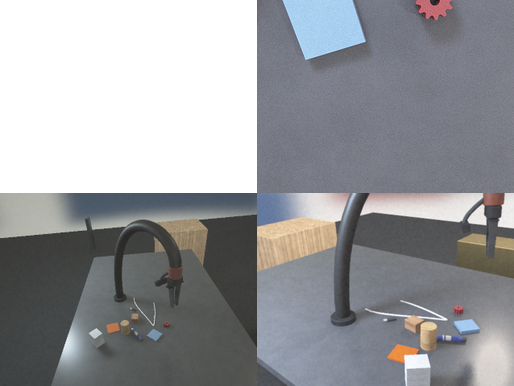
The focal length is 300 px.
In this image, is the point at (470, 154) over 52 cm away from the camera?
A: No
B: Yes
-> A: No
what is distance of the point at (475, 121) to the camera
A: 32.8 cm
B: 50.0 cm
-> A: 32.8 cm
Are the camera and the point at (508, 104) separated by more than 10 cm?
A: Yes
B: No
-> A: Yes
Say the depth of the point at (274, 166).
A: 35.0 cm
B: 22.5 cm
C: 54.4 cm
-> A: 35.0 cm
Along the viewing direction, how far away is the tile at (324, 19)?
A: 15.3 cm
B: 29.1 cm
-> B: 29.1 cm
I'd like to know how much farther the point at (417, 94) is than the gear at (440, 2) from where the camera is.
A: 4.5 cm
B: 2.3 cm
C: 0.6 cm
D: 1.1 cm
-> A: 4.5 cm
What is the distance between the camera and the point at (364, 150)?
A: 20.4 cm
B: 34.2 cm
-> B: 34.2 cm
Tell me the distance from the viewpoint to the point at (484, 5).
A: 45.6 cm
B: 18.9 cm
C: 12.1 cm
D: 29.3 cm
-> D: 29.3 cm
